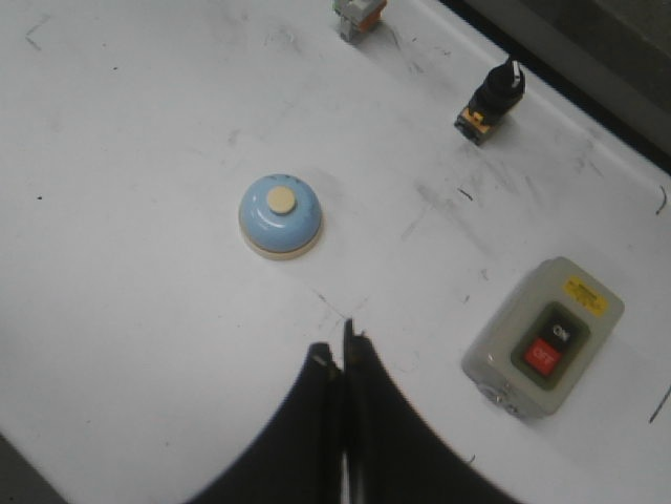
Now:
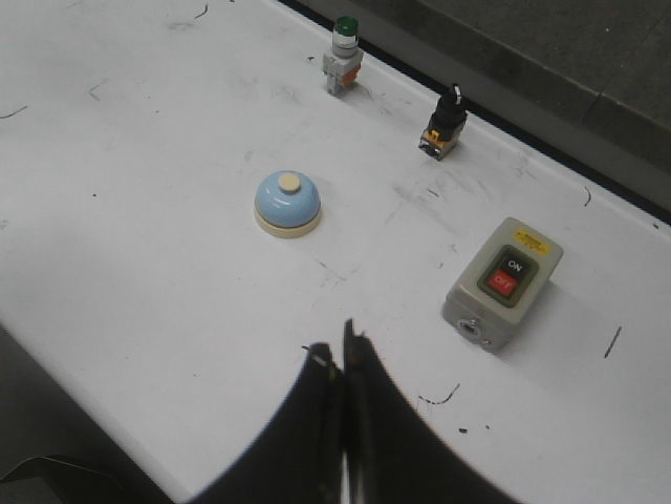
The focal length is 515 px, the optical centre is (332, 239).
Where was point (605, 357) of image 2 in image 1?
[650, 422]
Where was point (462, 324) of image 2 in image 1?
[486, 390]
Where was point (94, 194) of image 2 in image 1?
[39, 197]
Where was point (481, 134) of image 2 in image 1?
[539, 105]
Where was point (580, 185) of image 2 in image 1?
[654, 183]
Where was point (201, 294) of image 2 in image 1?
[174, 339]
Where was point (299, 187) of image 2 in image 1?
[294, 206]
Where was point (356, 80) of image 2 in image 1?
[380, 18]
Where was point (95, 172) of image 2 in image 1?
[40, 162]
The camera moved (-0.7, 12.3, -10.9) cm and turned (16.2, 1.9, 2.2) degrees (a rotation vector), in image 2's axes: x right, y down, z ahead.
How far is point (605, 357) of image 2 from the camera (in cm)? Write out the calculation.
Match in image 1: (650, 422)
Lens distortion: small
Corrected for the turn = (650, 422) rotated by (-16.2, -1.9, -2.2) degrees = (684, 588)
Parallax in y = 588 - 357 = 231 px
Pixels from centre = 588 - 239 = 349 px
Depth = (focal length * move down - pixels from centre * move ahead) / parallax = (515 * 12.3 - 349 * (-10.9)) / 231 = (6334.5 - (-3804.1)) / 231 = 10138.6 / 231 = 43.9 cm
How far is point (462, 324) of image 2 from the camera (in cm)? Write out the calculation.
Match in image 1: (486, 390)
Lens distortion: small
Corrected for the turn = (486, 390) rotated by (-16.2, -1.9, -2.2) degrees = (496, 558)
Parallax in y = 558 - 324 = 234 px
Pixels from centre = 558 - 239 = 319 px
Depth = (focal length * move down - pixels from centre * move ahead) / parallax = (515 * 12.3 - 319 * (-10.9)) / 234 = (6334.5 - (-3477.1)) / 234 = 9811.6 / 234 = 41.9 cm
